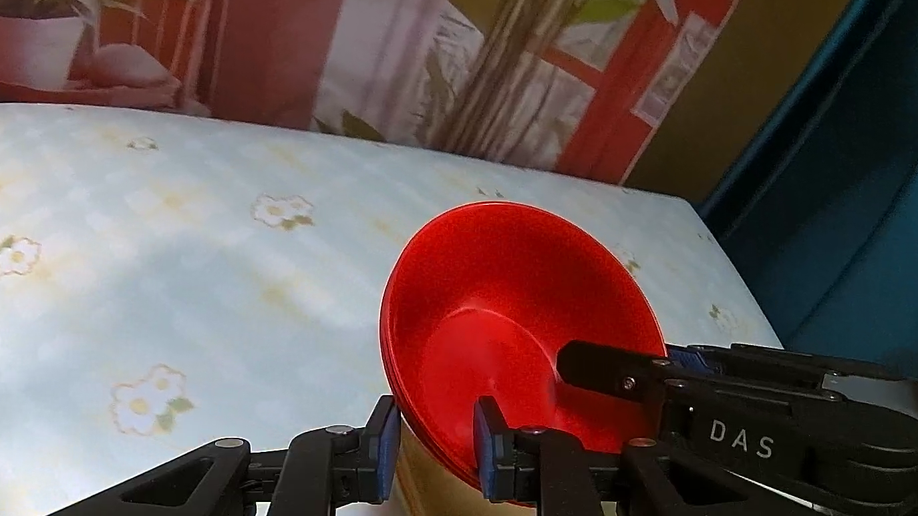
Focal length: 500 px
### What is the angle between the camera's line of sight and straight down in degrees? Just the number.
51

